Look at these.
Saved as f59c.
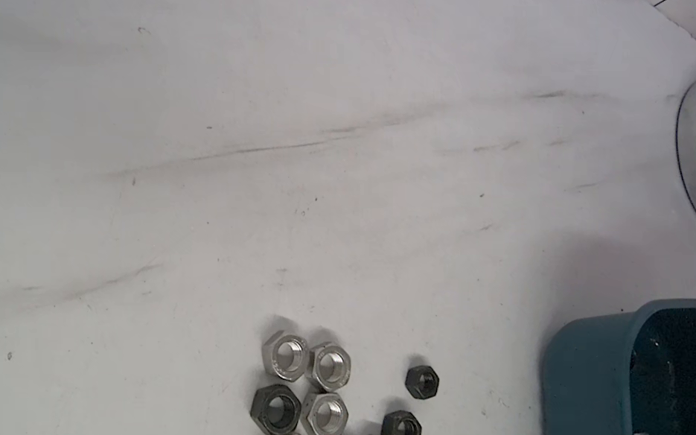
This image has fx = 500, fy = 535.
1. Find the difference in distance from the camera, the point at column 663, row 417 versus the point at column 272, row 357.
172 millimetres
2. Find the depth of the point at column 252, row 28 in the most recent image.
302 millimetres
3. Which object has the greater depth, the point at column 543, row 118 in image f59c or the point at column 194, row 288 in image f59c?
the point at column 543, row 118 in image f59c
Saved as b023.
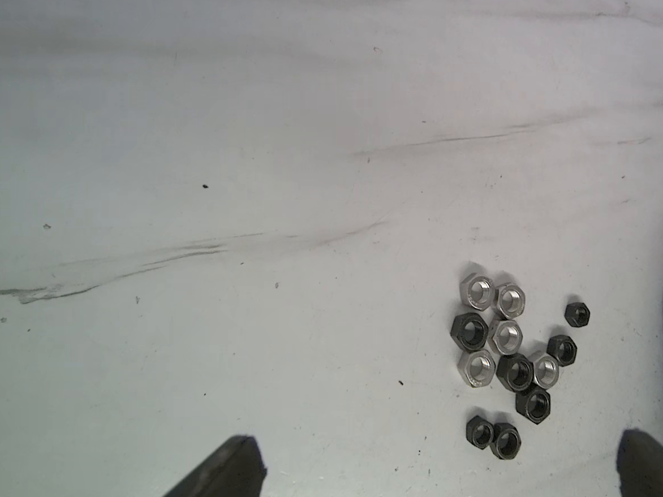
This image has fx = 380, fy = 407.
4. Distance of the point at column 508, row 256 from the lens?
277 millimetres
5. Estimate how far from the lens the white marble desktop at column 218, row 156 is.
254 millimetres
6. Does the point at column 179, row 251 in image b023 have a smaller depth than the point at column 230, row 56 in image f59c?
yes
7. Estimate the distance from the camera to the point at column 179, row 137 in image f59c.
263 millimetres
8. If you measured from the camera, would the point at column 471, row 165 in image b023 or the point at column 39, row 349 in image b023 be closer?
the point at column 39, row 349 in image b023
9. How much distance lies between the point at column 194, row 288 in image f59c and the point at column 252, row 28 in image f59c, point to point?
149 millimetres
